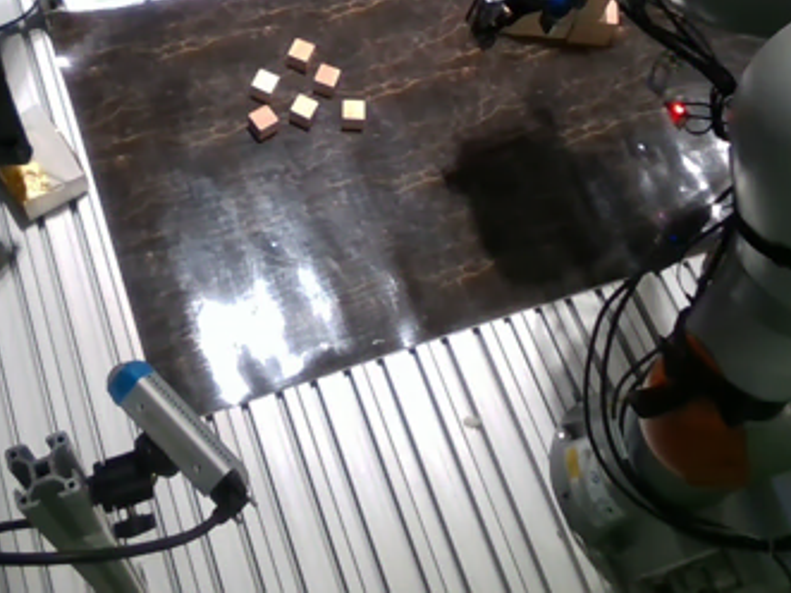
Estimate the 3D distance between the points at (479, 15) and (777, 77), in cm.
55.7
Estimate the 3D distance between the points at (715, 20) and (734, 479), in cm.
40.6
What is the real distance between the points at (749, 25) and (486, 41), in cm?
48.0
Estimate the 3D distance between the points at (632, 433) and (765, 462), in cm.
11.8
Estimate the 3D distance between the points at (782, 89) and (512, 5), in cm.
55.5
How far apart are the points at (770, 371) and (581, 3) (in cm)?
55.0
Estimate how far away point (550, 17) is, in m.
1.331
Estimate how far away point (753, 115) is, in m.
0.738
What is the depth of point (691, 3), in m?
0.865
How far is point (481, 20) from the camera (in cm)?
125.1
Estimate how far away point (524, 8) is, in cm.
125.0
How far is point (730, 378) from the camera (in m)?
0.911
